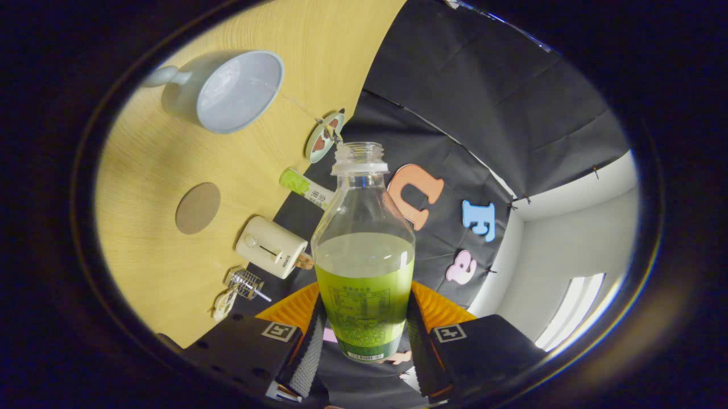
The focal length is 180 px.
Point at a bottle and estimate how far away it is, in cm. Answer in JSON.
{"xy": [362, 240], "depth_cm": 9.3}
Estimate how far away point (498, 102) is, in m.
0.61
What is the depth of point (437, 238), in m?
0.96
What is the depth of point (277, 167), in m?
0.53
